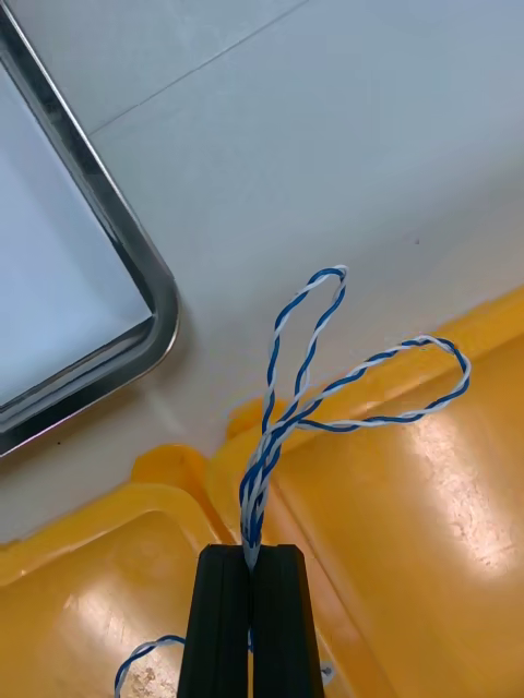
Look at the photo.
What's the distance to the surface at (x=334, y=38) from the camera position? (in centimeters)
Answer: 22.8 cm
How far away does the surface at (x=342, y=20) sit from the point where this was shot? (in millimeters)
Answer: 226 mm
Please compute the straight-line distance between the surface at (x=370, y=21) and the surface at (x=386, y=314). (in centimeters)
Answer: 15.8 cm
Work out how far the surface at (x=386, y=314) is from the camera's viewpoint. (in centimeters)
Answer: 25.7 cm
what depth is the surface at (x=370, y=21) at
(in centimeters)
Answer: 22.6 cm
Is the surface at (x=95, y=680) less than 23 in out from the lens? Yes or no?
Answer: yes
